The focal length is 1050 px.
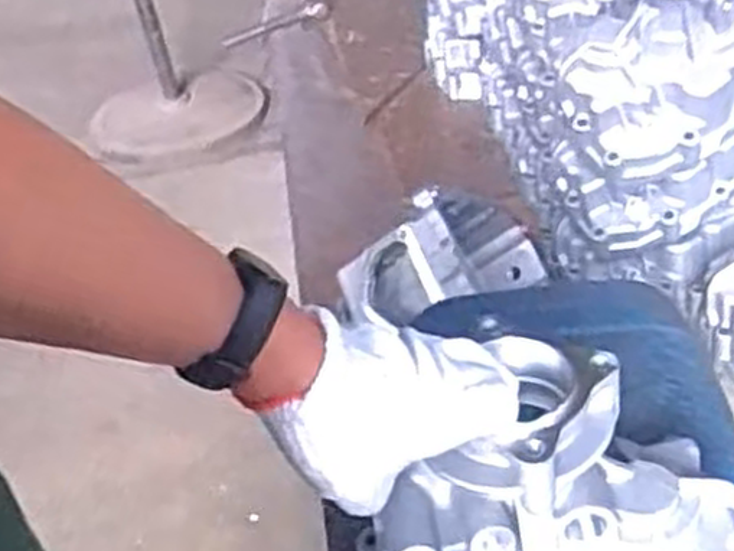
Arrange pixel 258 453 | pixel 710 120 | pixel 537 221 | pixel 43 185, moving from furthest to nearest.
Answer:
pixel 258 453 → pixel 537 221 → pixel 710 120 → pixel 43 185

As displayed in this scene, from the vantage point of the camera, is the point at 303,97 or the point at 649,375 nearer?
the point at 649,375

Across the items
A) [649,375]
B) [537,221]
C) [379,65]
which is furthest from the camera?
[379,65]

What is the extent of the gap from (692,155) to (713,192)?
9.7 centimetres

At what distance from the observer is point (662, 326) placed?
2.835ft

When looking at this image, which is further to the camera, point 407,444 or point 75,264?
point 407,444

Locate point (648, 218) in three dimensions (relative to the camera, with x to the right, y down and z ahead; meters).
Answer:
(0.310, -0.064, 1.130)

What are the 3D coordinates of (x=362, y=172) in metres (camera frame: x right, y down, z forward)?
(-0.004, -0.155, 1.606)

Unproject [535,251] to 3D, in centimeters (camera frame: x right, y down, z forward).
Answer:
(20.4, -2.9, 125.3)

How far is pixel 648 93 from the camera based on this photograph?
3.402 feet

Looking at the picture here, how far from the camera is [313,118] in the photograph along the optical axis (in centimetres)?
177.0

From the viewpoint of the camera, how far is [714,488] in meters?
0.583

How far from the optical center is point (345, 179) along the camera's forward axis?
161.7cm

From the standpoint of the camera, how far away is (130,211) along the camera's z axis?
418 mm

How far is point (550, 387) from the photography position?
0.581 metres

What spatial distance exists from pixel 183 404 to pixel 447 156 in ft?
2.052

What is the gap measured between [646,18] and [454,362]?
0.630 m

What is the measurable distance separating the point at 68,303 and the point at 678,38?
801 mm

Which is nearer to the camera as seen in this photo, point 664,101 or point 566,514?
point 566,514

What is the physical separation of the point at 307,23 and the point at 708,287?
119.1cm

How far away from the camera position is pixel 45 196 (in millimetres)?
394

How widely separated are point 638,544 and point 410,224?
0.555 m

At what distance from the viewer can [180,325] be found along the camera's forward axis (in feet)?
1.412
